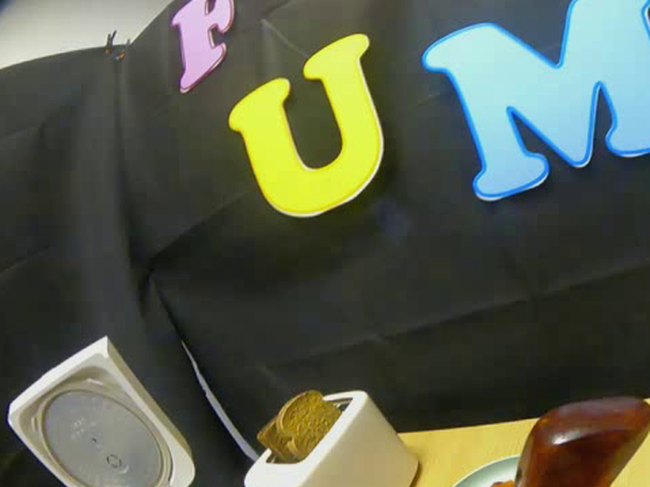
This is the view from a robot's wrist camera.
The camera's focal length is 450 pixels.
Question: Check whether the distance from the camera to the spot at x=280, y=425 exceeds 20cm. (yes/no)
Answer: Yes.

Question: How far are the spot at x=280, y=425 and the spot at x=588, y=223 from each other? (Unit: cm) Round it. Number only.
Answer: 50

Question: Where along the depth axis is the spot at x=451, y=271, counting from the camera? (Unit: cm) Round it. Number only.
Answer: 66

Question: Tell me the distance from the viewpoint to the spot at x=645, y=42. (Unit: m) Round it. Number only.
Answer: 0.42

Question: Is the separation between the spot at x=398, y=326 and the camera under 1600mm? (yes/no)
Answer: Yes.

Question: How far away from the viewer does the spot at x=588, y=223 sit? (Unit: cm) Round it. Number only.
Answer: 52

